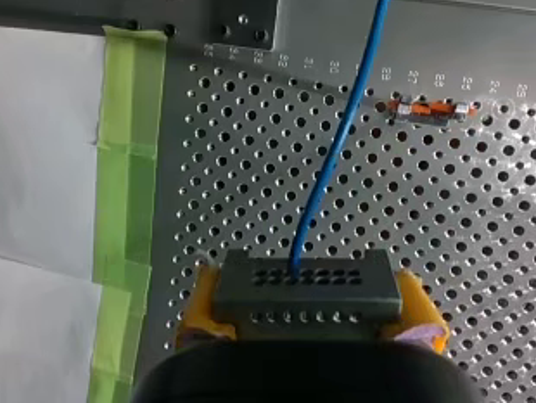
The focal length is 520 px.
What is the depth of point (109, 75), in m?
0.424
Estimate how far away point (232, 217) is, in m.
0.433
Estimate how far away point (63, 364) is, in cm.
48.3
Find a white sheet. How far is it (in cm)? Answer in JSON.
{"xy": [16, 78], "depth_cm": 43.4}
